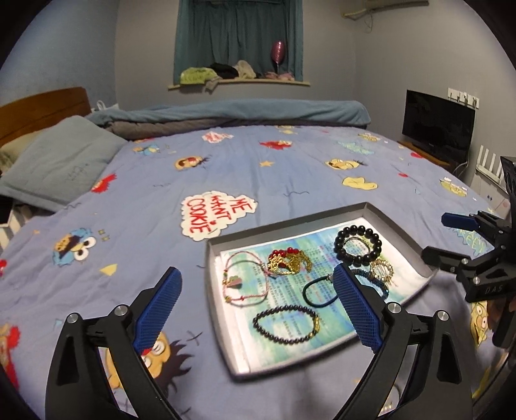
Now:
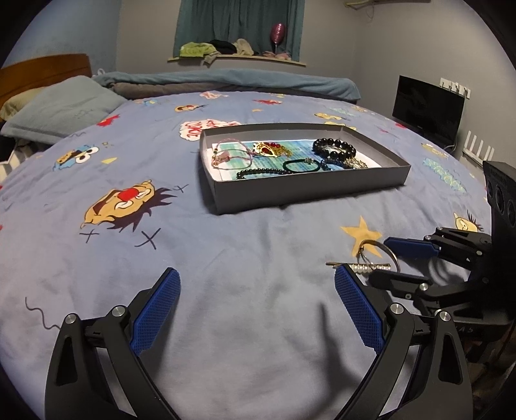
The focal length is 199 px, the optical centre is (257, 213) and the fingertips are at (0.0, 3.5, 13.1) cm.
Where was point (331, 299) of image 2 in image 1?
out of view
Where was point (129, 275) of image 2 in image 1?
out of view
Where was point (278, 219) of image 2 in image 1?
[297, 390]
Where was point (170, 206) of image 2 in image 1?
[191, 375]
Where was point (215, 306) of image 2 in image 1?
out of view
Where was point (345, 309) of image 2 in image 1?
out of view
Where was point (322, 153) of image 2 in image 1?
[346, 259]
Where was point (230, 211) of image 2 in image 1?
[250, 380]
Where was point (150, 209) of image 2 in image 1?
[173, 380]
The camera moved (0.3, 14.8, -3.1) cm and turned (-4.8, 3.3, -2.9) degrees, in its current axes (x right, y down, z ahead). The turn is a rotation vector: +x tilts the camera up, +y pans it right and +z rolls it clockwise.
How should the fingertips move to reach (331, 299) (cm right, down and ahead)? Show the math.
In image 1: out of view, so can't triangulate
Depth by eye ≈ 12.6 cm
Right of the camera ≈ 5.3 cm
Down from the camera ≈ 6.1 cm
Offset = (right, down, depth) - fingertips = (5.3, 6.1, 12.6) - (0.0, 3.5, 13.1) = (5.3, 2.6, -0.5) cm
If I closed now, would that point be between the fingertips? no
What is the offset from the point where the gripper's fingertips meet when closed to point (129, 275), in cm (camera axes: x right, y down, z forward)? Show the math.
In image 1: out of view, so can't triangulate
Depth by eye ≈ 11.5 cm
Right of the camera ≈ -9.1 cm
Down from the camera ≈ 4.3 cm
Offset = (right, down, depth) - fingertips = (-9.1, 4.3, 11.5) - (0.0, 3.5, 13.1) = (-9.1, 0.8, -1.6) cm
If I closed now, would that point be between the fingertips? no
